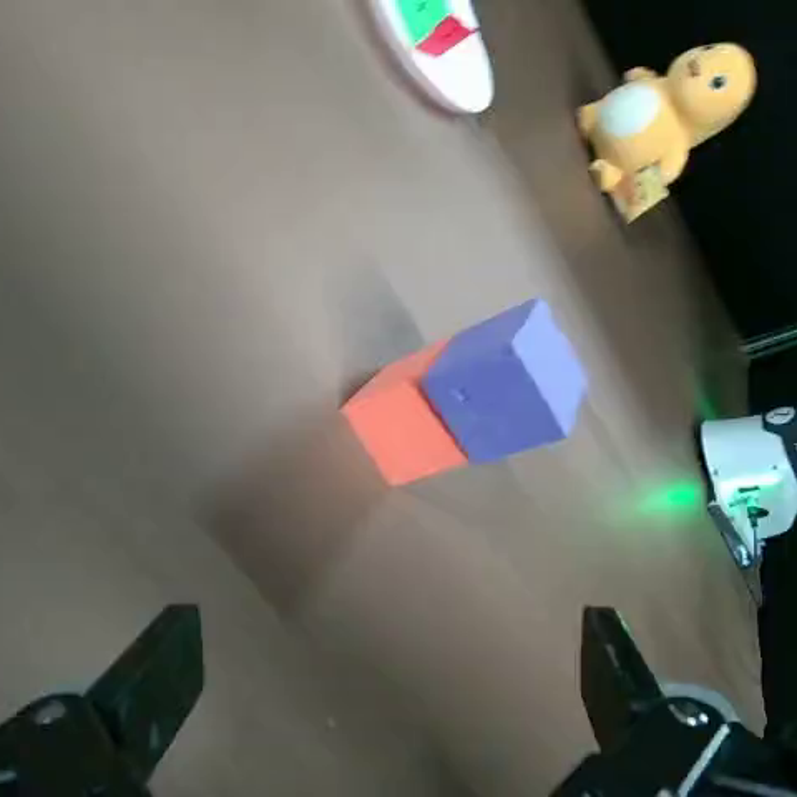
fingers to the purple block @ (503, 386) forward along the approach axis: 182 millimeters
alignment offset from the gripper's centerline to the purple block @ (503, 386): 42 millimeters to the right, then 39 millimeters up
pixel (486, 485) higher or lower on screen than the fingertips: higher
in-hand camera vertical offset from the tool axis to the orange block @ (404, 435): 6 millimeters up
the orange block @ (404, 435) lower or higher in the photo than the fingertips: higher
